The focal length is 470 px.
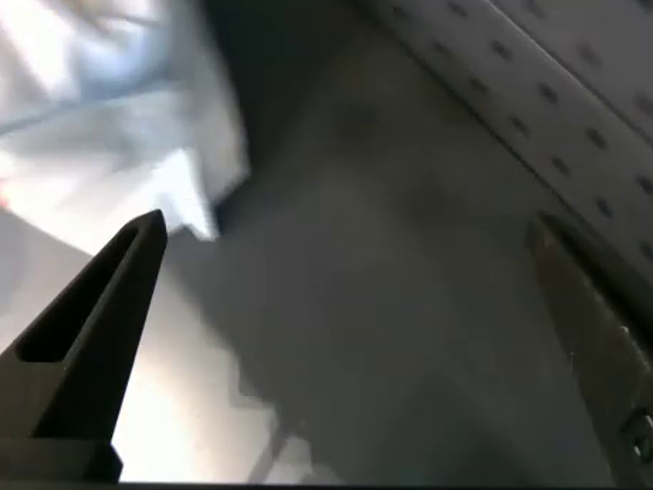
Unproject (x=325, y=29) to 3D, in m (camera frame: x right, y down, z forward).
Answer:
(-0.001, -0.103, 0.225)

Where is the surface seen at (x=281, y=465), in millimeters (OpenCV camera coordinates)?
(-17, 82, 176)

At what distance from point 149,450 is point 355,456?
0.077m

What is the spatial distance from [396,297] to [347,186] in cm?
5.1

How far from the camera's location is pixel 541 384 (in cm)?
19.2

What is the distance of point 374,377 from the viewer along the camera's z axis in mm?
185

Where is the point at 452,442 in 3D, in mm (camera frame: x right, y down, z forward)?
(47, 75, 182)

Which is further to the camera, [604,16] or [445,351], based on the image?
[445,351]

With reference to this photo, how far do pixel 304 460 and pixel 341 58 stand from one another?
0.570ft

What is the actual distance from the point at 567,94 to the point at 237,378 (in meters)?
0.160

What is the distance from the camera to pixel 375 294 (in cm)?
19.3

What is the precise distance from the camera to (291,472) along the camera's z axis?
17.6cm

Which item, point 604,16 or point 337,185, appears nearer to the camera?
point 604,16

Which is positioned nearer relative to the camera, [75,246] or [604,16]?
[604,16]

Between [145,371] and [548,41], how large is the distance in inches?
7.42

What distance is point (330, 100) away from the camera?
21.4cm

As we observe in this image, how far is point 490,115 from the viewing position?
0.682ft

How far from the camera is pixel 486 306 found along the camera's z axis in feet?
0.647

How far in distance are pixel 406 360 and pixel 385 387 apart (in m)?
0.013

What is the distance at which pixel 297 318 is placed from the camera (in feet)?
0.614

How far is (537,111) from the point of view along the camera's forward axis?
18.7 cm
